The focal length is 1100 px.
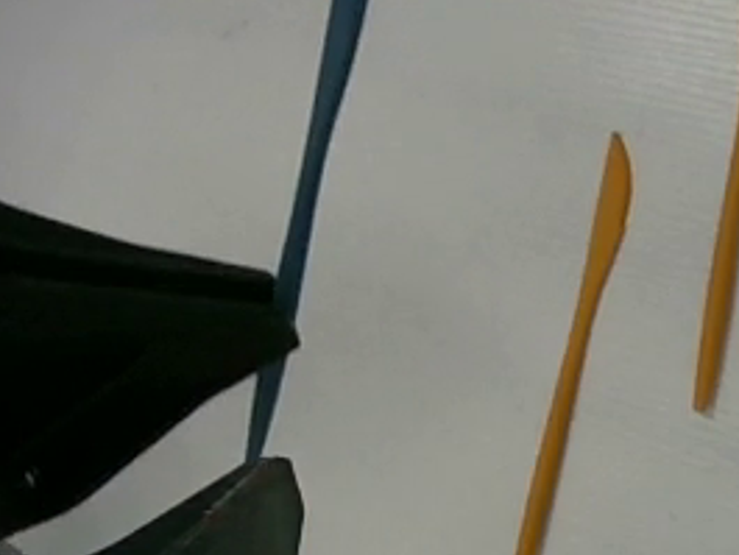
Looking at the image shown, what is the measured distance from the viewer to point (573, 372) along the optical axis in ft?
1.419

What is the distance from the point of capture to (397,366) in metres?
0.498

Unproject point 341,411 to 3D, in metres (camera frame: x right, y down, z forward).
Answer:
(-0.012, 0.063, 0.518)

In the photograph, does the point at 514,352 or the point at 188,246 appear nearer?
the point at 514,352

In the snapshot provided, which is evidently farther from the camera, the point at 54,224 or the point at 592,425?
the point at 592,425

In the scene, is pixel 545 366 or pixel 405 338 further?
pixel 405 338

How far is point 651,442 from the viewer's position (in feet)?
1.337

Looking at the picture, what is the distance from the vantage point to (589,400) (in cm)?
42.8

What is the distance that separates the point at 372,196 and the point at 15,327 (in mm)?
288

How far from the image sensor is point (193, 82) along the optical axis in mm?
619

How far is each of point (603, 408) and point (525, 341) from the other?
0.046 metres

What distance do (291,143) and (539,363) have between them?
187mm

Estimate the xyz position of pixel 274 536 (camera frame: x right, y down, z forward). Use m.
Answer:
(-0.012, 0.033, 0.139)

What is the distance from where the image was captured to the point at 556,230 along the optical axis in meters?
0.448

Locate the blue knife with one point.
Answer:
(327,82)

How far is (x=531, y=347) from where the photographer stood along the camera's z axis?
450 mm

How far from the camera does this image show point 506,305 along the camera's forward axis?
0.461 metres

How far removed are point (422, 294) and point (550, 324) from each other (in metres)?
0.070
